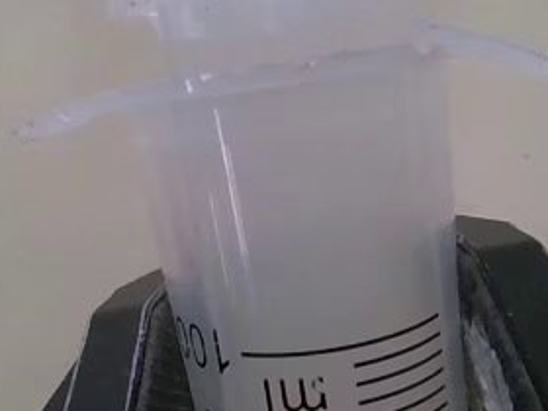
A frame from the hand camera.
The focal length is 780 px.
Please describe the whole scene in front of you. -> A cloudy, see-through syringe fills the middle of the view, with thin flanges sticking out on both sides near the top. Black graduation lines and upside-down lettering, including the number 100, are printed on its lower part. Dark gripper fingers are on either side of it, and the surface behind is plain and beige.
Work out how far point (276, 333) is from the camera's viewpoint. Answer in millimetres. -> 76
What's the camera depth reading for the syringe barrel at (312, 394)? Answer in millimetres. -> 77
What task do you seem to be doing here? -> I seem to be gripping or handling a large plastic syringe.
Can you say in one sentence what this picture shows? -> A translucent plastic syringe with black volume markings sits between the dark fingers of my gripper, against a plain beige background.
